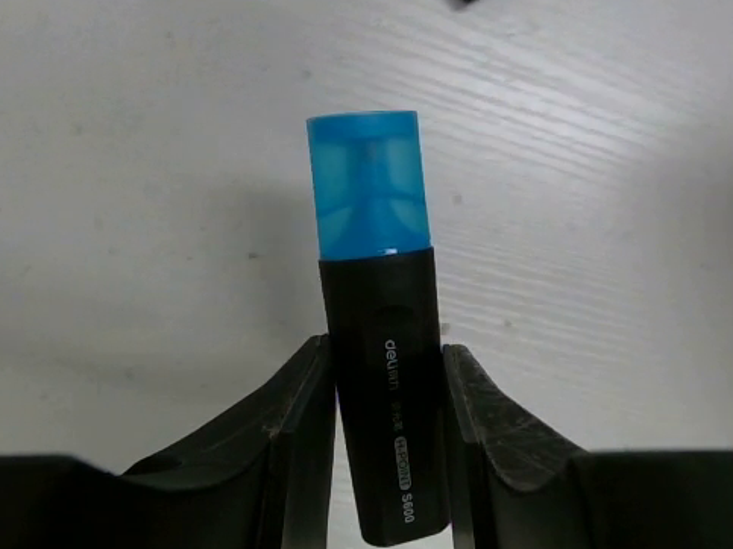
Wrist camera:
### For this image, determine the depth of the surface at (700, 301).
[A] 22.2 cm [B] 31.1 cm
A

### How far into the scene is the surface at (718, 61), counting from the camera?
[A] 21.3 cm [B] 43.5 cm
A

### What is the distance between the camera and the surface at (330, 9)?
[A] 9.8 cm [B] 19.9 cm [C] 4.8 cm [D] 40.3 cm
B

